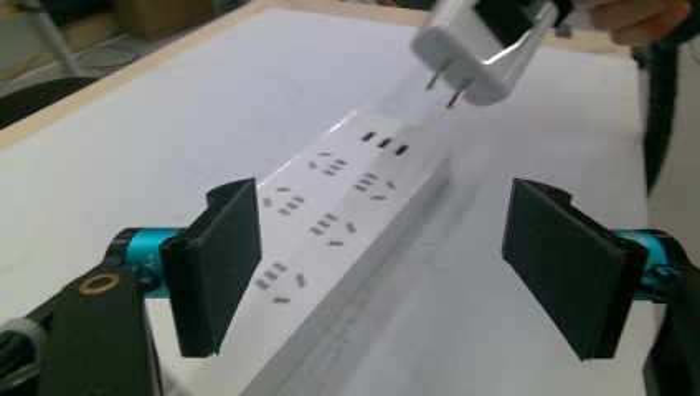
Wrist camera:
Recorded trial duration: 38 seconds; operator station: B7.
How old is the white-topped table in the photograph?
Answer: The age of the table cannot be determined from the photograph.
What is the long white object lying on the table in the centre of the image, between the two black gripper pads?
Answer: A power strip
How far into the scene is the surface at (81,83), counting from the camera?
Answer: 91.4 cm or so.
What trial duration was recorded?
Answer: 38 seconds
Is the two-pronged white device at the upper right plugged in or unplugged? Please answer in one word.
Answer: Unplugged
